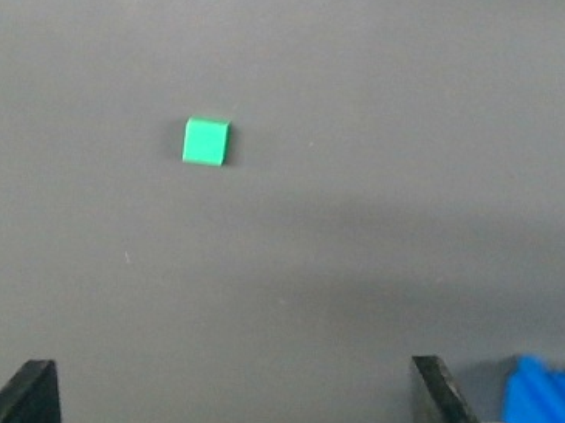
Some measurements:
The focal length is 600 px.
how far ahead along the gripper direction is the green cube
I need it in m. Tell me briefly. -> That'd be 0.379 m.
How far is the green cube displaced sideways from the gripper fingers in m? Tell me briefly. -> It comes to 0.052 m left.
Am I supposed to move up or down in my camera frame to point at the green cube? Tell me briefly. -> The answer is up.
